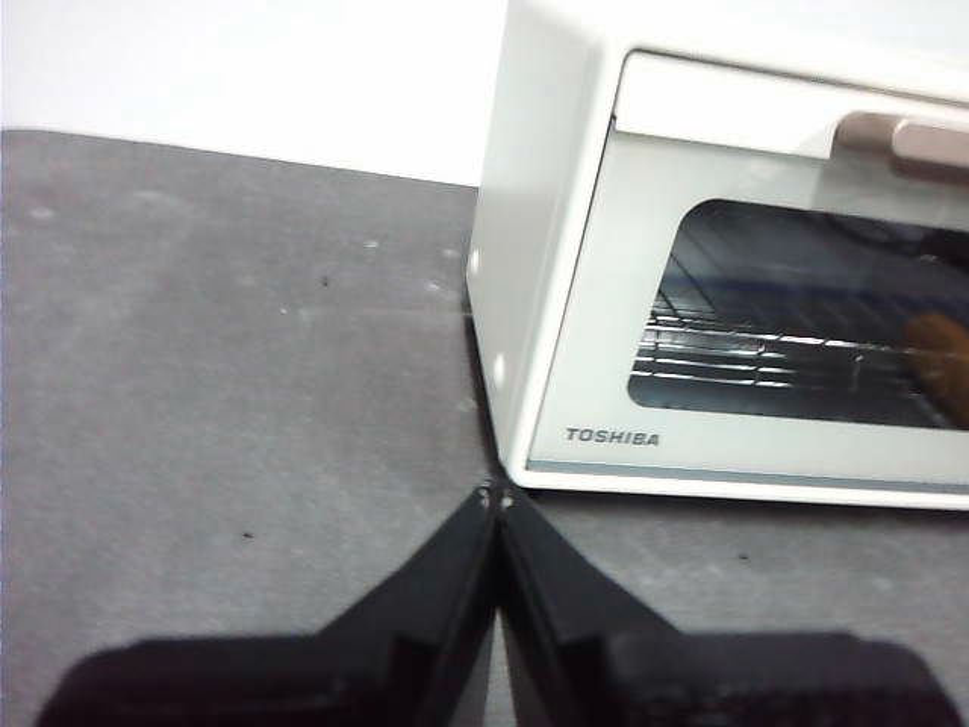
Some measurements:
Measure the gap from the fingertips to the oven handle at (919, 147). Round it.
7 inches
